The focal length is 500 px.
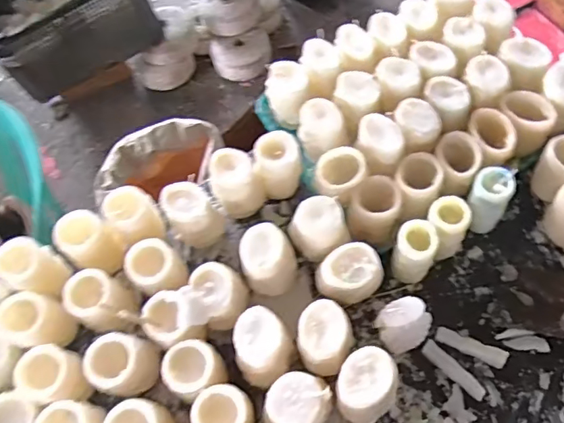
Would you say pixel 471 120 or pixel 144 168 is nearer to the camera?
pixel 471 120

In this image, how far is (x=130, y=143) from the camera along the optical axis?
105.4cm

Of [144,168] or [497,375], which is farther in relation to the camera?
[144,168]

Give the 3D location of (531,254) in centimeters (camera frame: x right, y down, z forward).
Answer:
(36.0, 6.2, 71.4)

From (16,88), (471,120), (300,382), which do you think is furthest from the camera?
(16,88)

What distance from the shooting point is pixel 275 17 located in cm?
182.0

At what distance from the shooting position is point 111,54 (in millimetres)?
1614

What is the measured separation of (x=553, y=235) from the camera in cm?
69.8

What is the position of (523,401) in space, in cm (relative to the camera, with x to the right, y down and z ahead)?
(30.3, 23.9, 62.2)

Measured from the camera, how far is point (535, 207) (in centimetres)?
74.3

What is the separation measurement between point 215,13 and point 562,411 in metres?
1.54

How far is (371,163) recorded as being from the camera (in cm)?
70.4

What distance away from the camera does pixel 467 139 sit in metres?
0.70

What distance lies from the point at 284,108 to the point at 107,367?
44.8 centimetres

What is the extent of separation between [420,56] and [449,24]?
7.3 centimetres

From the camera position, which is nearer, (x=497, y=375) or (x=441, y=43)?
(x=497, y=375)

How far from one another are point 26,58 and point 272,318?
1260 mm

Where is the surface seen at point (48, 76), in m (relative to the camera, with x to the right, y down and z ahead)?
(-0.711, -0.410, 1.536)

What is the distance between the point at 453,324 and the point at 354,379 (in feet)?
0.65

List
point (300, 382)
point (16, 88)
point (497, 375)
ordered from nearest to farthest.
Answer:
point (300, 382)
point (497, 375)
point (16, 88)

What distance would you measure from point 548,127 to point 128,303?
24.98 inches

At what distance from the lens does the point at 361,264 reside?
61.7cm

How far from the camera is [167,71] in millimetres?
1695
